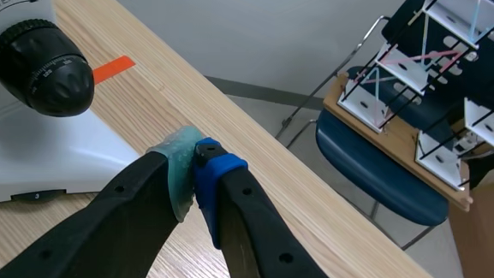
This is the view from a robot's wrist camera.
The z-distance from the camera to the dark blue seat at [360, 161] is 93 cm.
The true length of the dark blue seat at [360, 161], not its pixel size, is 42 cm.
